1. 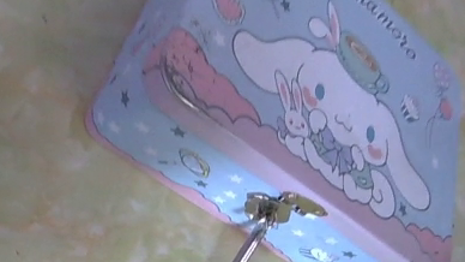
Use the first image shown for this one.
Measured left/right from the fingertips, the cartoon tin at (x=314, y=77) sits 59 mm right.
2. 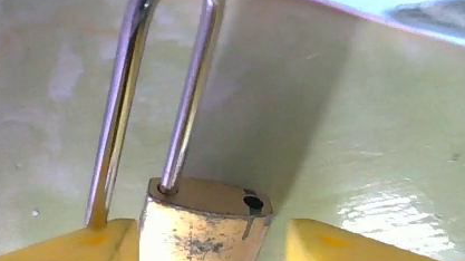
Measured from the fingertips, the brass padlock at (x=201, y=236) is 7 mm away.
